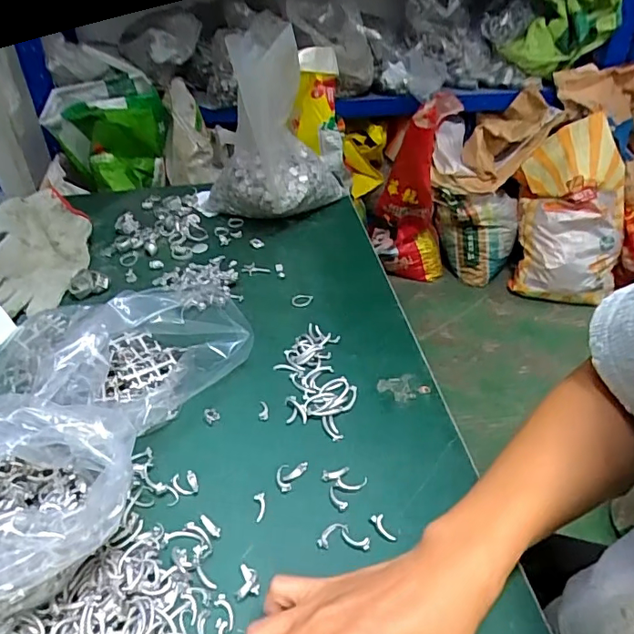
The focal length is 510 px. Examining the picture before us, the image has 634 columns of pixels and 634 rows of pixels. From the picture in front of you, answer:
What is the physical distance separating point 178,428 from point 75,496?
4.26 inches

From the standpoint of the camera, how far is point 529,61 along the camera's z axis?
5.972 feet

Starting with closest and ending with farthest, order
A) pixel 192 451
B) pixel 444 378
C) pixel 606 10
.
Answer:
pixel 192 451, pixel 444 378, pixel 606 10

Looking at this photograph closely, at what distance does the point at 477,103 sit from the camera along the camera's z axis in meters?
1.821

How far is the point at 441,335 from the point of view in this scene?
163.8 centimetres

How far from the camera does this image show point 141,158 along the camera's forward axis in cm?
142.6

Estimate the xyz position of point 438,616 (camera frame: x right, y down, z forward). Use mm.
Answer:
(60, 147, 252)

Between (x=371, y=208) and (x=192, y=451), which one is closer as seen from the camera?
(x=192, y=451)

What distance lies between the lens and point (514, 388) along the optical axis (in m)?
1.388

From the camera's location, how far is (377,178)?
184.1cm

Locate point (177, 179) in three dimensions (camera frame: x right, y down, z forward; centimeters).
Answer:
(-38.3, -37.5, 140.3)

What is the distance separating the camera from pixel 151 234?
25.93 inches

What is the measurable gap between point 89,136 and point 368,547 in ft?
4.487

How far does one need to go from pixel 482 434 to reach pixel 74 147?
1343mm

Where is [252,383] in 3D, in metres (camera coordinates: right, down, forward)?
(-0.057, 0.060, 0.458)

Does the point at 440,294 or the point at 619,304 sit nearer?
the point at 619,304

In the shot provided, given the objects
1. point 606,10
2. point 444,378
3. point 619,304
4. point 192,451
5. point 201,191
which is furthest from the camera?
point 606,10

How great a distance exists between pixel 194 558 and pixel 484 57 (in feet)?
6.197

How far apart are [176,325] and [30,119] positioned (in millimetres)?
1484

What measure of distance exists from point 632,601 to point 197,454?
0.293m

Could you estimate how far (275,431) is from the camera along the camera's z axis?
1.386 ft

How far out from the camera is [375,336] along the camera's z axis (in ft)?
1.679

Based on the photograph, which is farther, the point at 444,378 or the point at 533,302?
the point at 533,302
